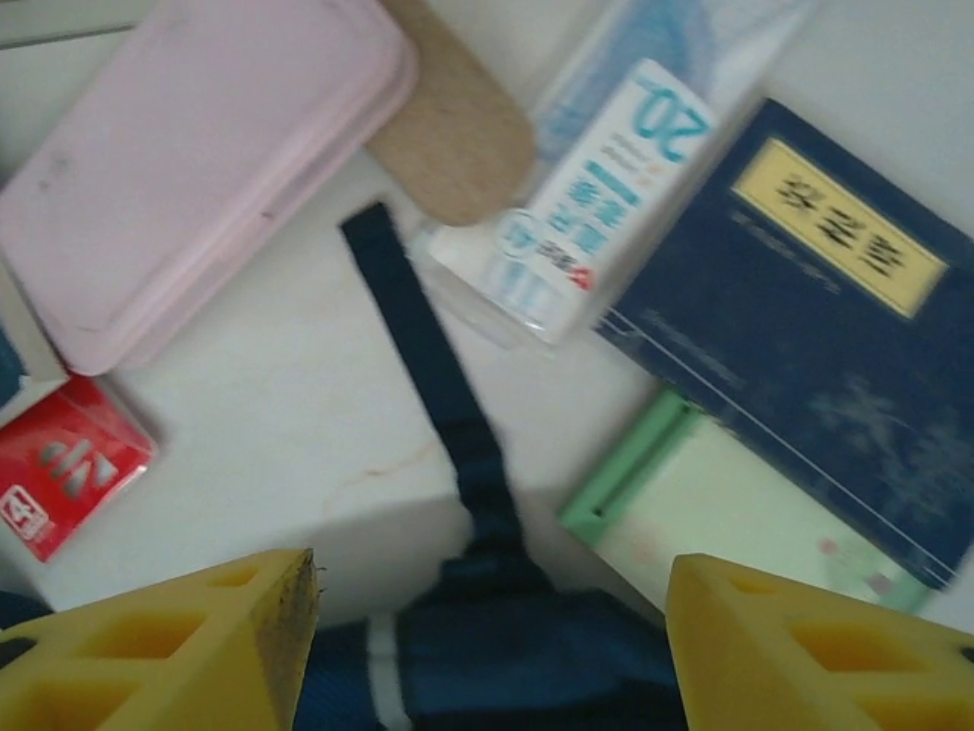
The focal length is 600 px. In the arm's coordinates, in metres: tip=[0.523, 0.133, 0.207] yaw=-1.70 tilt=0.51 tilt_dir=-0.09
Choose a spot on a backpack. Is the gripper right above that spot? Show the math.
Backpack: at (492, 651)
Going straight down, the gripper lands at: (498, 455)
Offset right in the image ≈ -0.001 m
Offset up in the image ≈ -0.070 m
Image right, in the arm's axes = (cos(yaw), sin(yaw)) = (cos(-1.70), sin(-1.70)) = (-0.129, -0.992)
Image up, in the arm's axes = (-sin(yaw), cos(yaw)) = (0.992, -0.129)
Move = offset right × image right + offset up × image up = -0.001 × (-0.129, -0.992) + (-0.070) × (0.992, -0.129) = (-0.069, 0.010) m
Target = tip + move = (0.523, 0.133) + (-0.069, 0.010) = (0.454, 0.143) m
Distance to move = √((-0.069)² + 0.010²) = 0.070 m
Lined up (within 0.02 m)? 0.070 ≥ 0.02, so no
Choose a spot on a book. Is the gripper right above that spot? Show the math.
Book: at (32, 372)
Going straight down, the gripper lands at: (498, 455)
Offset right in the image ≈ -0.191 m
Offset up in the image ≈ 0.036 m
Image right, in the arm's axes = (cos(yaw), sin(yaw)) = (cos(-1.70), sin(-1.70)) = (-0.129, -0.992)
Image up, in the arm's axes = (-sin(yaw), cos(yaw)) = (0.992, -0.129)
Move = offset right × image right + offset up × image up = -0.191 × (-0.129, -0.992) + 0.036 × (0.992, -0.129) = (0.060, 0.185) m
Target = tip + move = (0.523, 0.133) + (0.060, 0.185) = (0.583, 0.318) m
Distance to move = √(0.060² + 0.185²) = 0.194 m
Lined up (within 0.02 m)? 0.194 ≥ 0.02, so no
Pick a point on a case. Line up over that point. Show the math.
Case: at (229, 105)
Going straight down, the gripper lands at: (498, 455)
Offset right in the image ≈ -0.105 m
Offset up in the image ≈ 0.140 m
Image right, in the arm's axes = (cos(yaw), sin(yaw)) = (cos(-1.70), sin(-1.70)) = (-0.129, -0.992)
Image up, in the arm's axes = (-sin(yaw), cos(yaw)) = (0.992, -0.129)
Move = offset right × image right + offset up × image up = -0.105 × (-0.129, -0.992) + 0.140 × (0.992, -0.129) = (0.152, 0.086) m
Target = tip + move = (0.523, 0.133) + (0.152, 0.086) = (0.675, 0.219) m
Distance to move = √(0.152² + 0.086²) = 0.175 m
Lined up to begin with (within 0.02 m)? 0.175 ≥ 0.02, so no
